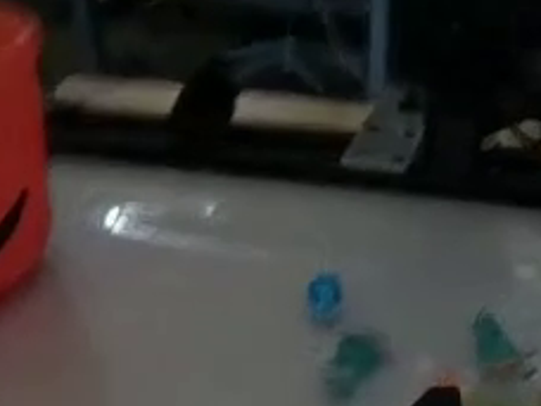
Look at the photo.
the spot at pixel (352,250) vs the spot at pixel (264,138) nearer: the spot at pixel (352,250)
camera depth of the spot at pixel (508,257): 48 cm
the spot at pixel (131,20) depth from viewpoint: 358 cm
farthest of the spot at pixel (86,354) and the spot at pixel (487,143): the spot at pixel (487,143)
distance from camera to the spot at pixel (262,371): 39 cm
d(the spot at pixel (264,138), the spot at pixel (487,143)): 18 cm
